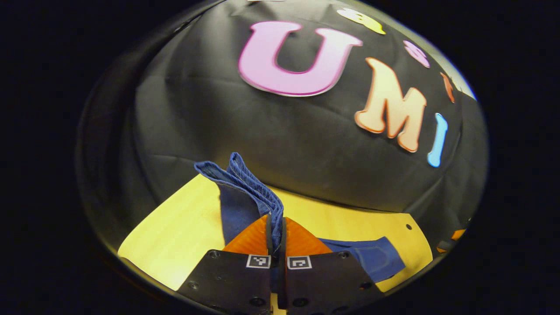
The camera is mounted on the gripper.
which of the pale yellow wooden desk at [174, 227] and point [361, 109] does the camera see from farther away
point [361, 109]
What's the straight distance from the pale yellow wooden desk at [174, 227] over to point [206, 105] (cm)?
39.9
quick check: point [238, 88] or point [328, 84] closer to cam?
point [328, 84]
the depth at point [162, 166] (cm)?
46.9
Could you check which is nearer to the camera, point [206, 105] or point [225, 65]?
point [225, 65]
